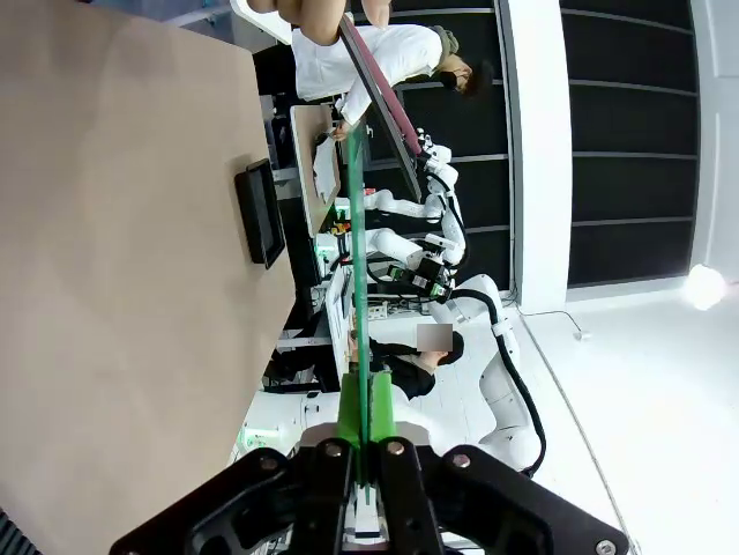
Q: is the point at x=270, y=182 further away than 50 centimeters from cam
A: Yes.
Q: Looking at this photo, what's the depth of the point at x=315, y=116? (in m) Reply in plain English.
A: The z-distance from the camera to the point at x=315, y=116 is 2.099 meters.
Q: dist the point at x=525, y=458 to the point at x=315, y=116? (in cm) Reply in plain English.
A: The point at x=525, y=458 and the point at x=315, y=116 sit about 190.7 centimeters from each other.
